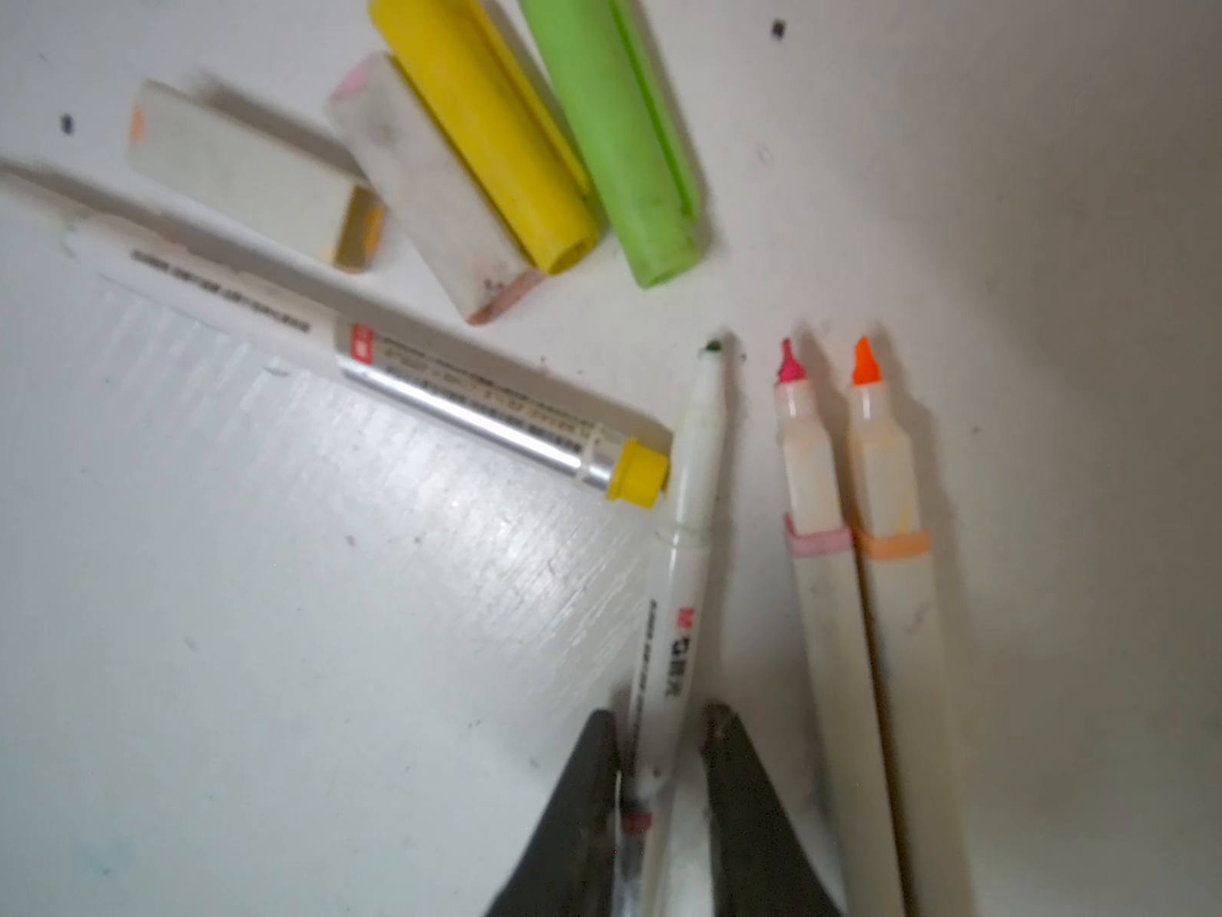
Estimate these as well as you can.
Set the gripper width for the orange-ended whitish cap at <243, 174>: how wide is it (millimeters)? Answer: 13 millimeters
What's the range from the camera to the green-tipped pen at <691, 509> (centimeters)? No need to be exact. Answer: 8 centimeters
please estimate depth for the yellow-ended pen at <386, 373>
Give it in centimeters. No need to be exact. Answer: 8 centimeters
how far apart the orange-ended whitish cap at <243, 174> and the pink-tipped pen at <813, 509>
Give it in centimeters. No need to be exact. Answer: 10 centimeters
